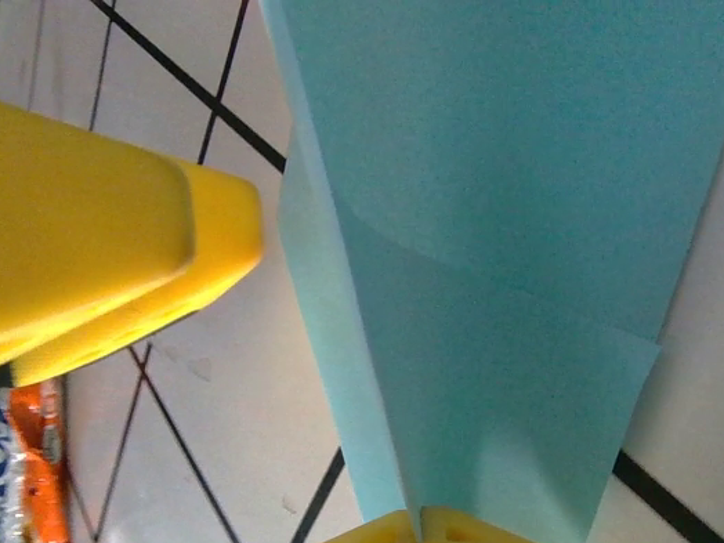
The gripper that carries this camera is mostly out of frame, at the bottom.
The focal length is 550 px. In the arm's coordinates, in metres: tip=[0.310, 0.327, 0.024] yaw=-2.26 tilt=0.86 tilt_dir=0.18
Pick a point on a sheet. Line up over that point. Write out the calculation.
Sheet: pixel (517, 207)
Going straight down, the gripper lands at: (463, 522)
Error right in the picture ≈ 0.015 m
Error up in the picture ≈ 0.056 m
Picture right, in the arm's axes = (cos(yaw), sin(yaw)) = (cos(-2.26), sin(-2.26)) = (-0.636, -0.772)
Picture up, in the arm's axes = (-sin(yaw), cos(yaw)) = (0.772, -0.636)
Move = error right × picture right + error up × picture up = 0.015 × (-0.636, -0.772) + 0.056 × (0.772, -0.636) = (0.034, -0.047) m
New position = tip + move = (0.310, 0.327) + (0.034, -0.047) = (0.344, 0.280) m
Distance to move = √(0.034² + (-0.047)²) = 0.058 m
Lined up before moving (within 0.02 m)? 0.058 ≥ 0.02, so no
